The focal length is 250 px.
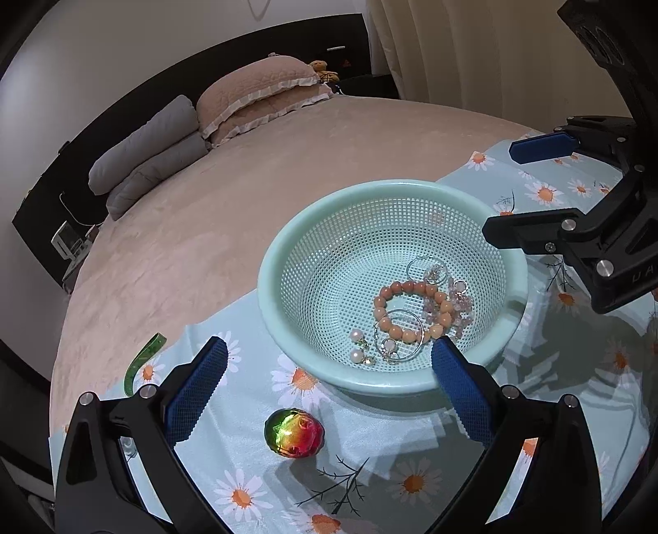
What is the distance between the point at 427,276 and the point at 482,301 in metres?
0.06

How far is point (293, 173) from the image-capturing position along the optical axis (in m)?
0.50

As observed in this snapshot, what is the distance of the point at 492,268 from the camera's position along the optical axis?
0.19 m

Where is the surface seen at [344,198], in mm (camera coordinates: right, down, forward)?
(16, -71, 253)

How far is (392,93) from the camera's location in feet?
4.46

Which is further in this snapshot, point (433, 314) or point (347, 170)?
point (347, 170)

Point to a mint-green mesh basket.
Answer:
[284,263]

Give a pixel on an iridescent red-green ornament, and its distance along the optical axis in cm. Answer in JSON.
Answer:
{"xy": [294, 432], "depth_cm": 15.9}

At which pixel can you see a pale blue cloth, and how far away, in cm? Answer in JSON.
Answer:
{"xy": [255, 473], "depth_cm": 15.4}

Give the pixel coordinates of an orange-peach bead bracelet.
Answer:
(411, 308)

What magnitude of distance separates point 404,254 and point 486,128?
1.675ft

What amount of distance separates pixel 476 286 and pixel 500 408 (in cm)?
17.8

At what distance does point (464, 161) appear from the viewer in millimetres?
375

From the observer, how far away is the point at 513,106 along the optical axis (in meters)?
0.75

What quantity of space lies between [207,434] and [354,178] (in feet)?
1.39

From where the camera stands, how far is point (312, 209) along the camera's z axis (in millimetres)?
245

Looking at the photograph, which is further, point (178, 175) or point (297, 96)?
point (297, 96)

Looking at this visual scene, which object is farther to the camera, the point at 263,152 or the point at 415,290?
the point at 263,152

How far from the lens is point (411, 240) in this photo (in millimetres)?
276

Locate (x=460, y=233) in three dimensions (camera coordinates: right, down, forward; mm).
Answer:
(131, -34, 227)

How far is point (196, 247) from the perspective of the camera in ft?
1.32
